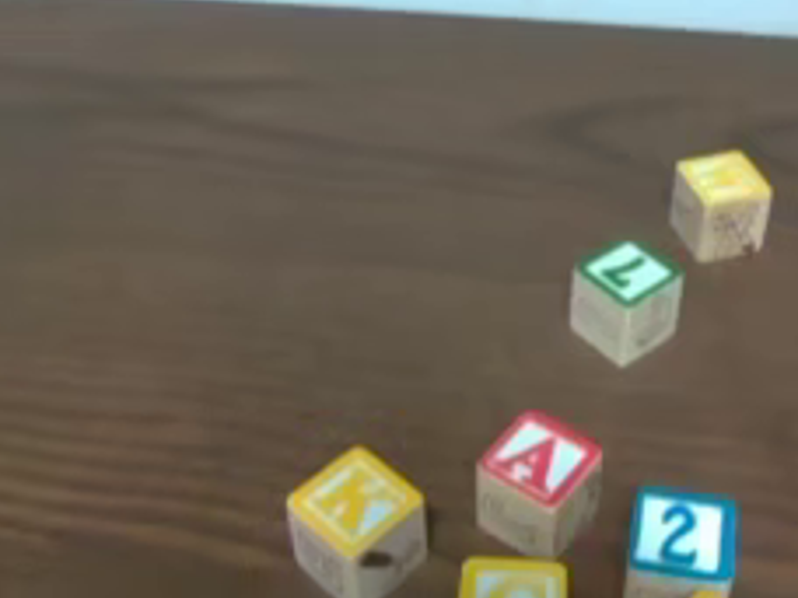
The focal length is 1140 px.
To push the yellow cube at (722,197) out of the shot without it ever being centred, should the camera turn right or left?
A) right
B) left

B

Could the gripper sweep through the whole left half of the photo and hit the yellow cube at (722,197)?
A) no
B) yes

A

